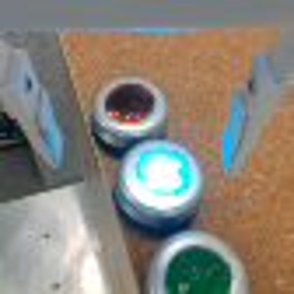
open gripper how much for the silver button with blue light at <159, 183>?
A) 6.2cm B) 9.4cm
A
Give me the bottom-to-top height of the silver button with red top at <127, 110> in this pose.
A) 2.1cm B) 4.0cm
B
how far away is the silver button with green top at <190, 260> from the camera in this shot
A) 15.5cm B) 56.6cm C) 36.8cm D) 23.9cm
D
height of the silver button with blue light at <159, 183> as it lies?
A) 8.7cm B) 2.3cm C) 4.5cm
C
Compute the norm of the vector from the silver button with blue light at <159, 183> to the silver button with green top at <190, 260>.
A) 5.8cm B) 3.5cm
A
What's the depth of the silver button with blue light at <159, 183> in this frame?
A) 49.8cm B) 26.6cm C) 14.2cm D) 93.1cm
B
